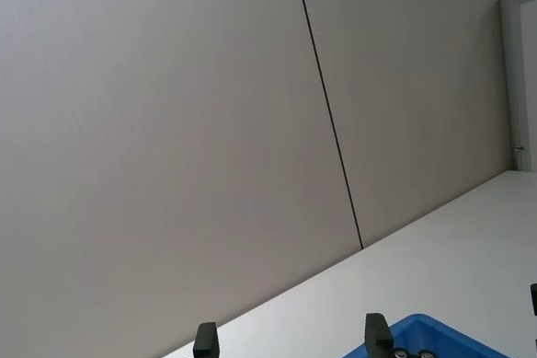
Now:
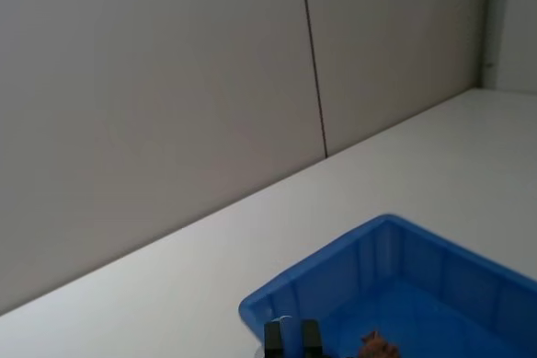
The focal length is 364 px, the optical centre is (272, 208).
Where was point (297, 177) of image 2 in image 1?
[332, 270]
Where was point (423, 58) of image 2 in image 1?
[449, 148]
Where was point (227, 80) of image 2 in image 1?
[261, 186]
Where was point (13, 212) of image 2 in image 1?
[71, 314]
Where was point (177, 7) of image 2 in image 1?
[216, 130]
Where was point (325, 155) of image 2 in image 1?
[361, 247]
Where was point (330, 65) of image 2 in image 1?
[357, 164]
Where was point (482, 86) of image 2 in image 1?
[516, 168]
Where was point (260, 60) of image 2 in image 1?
[291, 165]
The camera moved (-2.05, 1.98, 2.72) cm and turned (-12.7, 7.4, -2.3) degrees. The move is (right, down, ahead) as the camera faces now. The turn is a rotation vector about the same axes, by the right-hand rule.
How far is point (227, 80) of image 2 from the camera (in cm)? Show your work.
Match in image 1: (261, 186)
Lens distortion: small
Corrected for the turn = (261, 186) rotated by (12.7, -7.4, 2.3) degrees = (215, 100)
Parallax in y = 100 - 80 = 20 px
Pixels from centre = 100 - 208 = -108 px
Depth = (focal length * move down - pixels from centre * move ahead) / parallax = (364 * 1.98 - (-108) * 2.72) / 20 = (720.72 - (-293.76)) / 20 = 1014.48 / 20 = 50.7 cm
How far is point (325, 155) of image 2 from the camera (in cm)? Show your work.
Match in image 1: (361, 247)
Lens distortion: small
Corrected for the turn = (361, 247) rotated by (12.7, -7.4, 2.3) degrees = (312, 168)
Parallax in x = 312 - 325 = -13 px
Pixels from centre = 312 - 272 = 40 px
Depth = (focal length * move right - pixels from centre * move ahead) / parallax = (364 * (-2.05) - 40 * 2.72) / (-13) = (-746.2 - 108.8) / (-13) = -855 / (-13) = 65.8 cm
